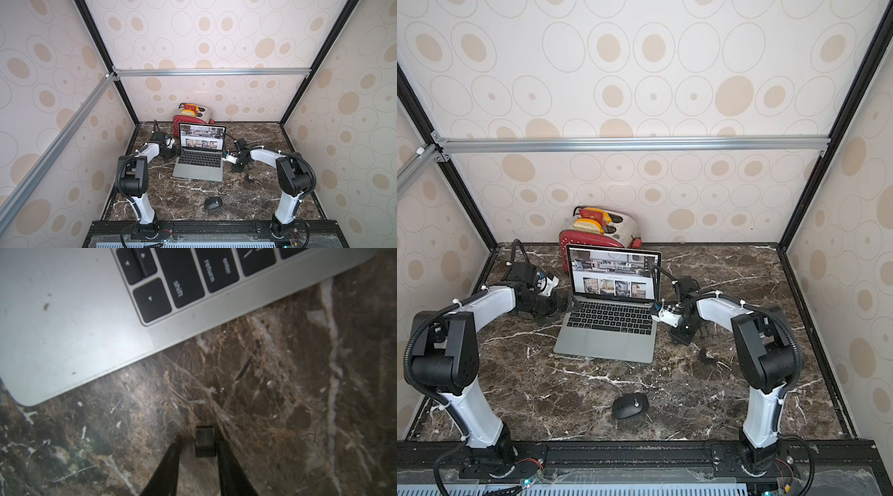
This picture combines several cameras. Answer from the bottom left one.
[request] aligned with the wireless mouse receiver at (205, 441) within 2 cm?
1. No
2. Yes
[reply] 2. Yes
